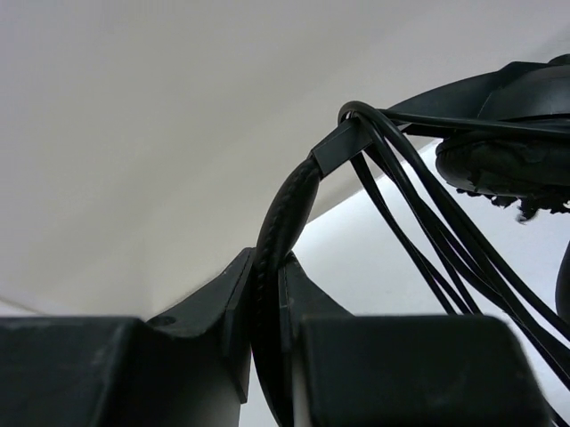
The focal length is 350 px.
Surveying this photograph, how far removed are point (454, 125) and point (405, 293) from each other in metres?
0.43

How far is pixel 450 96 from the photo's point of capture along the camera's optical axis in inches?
4.80

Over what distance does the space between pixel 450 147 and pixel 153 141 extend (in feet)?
1.44

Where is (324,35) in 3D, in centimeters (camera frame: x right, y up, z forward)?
(4.9, 24.2, 45.7)

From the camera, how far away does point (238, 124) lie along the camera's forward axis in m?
0.50

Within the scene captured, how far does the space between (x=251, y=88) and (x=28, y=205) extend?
0.35m

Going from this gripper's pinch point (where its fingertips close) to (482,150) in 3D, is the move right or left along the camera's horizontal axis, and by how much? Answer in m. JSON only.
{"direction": "right", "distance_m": 0.071}

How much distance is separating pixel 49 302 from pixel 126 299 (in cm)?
12.7

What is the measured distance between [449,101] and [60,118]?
1.514 feet

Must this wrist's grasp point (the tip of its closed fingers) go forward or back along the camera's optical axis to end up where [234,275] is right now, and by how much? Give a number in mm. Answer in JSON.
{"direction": "back", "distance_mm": 39}

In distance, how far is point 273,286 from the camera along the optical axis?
0.11 meters

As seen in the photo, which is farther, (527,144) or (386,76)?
(386,76)

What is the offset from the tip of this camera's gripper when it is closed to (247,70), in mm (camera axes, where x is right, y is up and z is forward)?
(-47, 211, 307)

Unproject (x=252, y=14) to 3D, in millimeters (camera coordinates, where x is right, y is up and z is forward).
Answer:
(-42, 245, 414)

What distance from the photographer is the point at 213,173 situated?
1.792ft

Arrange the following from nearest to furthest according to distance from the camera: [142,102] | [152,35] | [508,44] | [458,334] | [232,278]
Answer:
[458,334]
[232,278]
[152,35]
[142,102]
[508,44]

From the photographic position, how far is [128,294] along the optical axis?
2.204 ft

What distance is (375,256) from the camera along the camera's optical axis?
0.56 meters

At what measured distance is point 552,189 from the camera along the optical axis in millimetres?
113

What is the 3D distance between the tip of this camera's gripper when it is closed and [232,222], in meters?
0.49

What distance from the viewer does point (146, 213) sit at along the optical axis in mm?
556

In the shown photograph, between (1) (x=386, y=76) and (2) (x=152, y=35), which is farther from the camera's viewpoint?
(1) (x=386, y=76)

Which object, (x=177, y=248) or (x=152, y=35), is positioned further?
(x=177, y=248)

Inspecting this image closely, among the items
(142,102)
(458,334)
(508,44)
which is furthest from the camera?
(508,44)

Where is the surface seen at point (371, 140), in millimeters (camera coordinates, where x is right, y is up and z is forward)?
(30, 28, 124)

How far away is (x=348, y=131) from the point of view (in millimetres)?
124

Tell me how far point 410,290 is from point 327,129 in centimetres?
27.8
